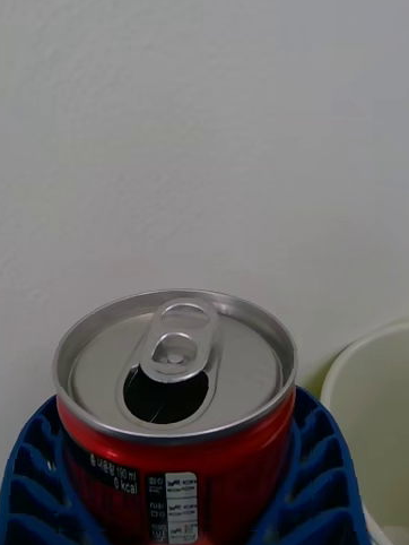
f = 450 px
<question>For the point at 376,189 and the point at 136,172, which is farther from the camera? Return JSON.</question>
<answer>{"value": "point at 376,189"}</answer>
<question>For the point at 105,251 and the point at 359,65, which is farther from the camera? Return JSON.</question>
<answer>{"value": "point at 359,65"}</answer>
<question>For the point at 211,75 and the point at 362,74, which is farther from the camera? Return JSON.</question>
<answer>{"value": "point at 362,74"}</answer>
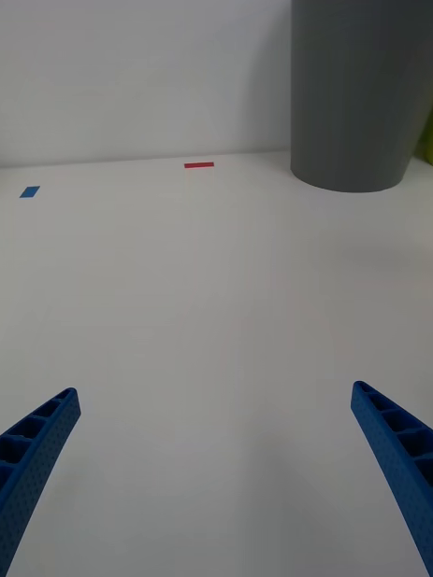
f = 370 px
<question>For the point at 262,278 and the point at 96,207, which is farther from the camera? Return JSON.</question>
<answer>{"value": "point at 96,207"}</answer>
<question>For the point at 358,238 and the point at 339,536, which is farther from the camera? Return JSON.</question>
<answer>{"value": "point at 358,238"}</answer>
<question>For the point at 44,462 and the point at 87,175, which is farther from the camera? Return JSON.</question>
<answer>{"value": "point at 87,175"}</answer>
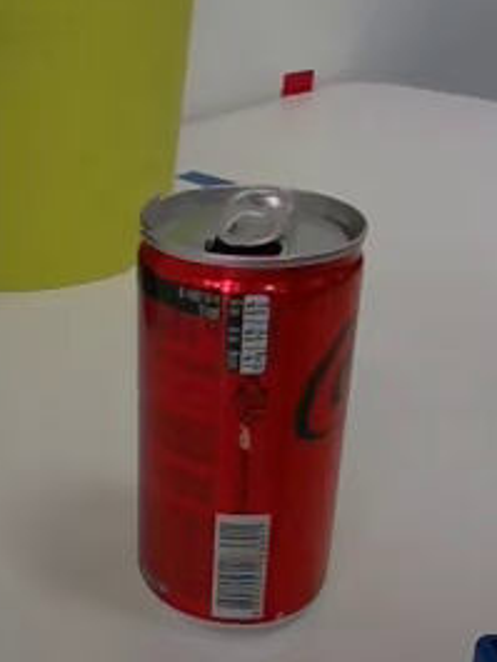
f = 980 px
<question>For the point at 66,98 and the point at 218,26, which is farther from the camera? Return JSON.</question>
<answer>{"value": "point at 218,26"}</answer>
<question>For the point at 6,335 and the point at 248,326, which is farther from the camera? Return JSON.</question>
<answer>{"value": "point at 6,335"}</answer>
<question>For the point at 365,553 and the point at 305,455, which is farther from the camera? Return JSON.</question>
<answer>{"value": "point at 365,553"}</answer>
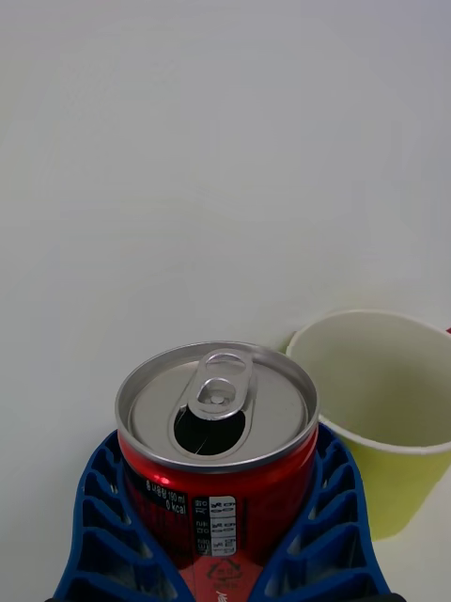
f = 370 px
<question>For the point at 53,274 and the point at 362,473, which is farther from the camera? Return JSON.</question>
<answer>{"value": "point at 362,473"}</answer>
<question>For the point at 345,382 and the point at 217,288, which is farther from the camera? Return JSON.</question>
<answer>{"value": "point at 345,382"}</answer>
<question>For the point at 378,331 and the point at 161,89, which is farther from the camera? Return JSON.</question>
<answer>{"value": "point at 378,331"}</answer>
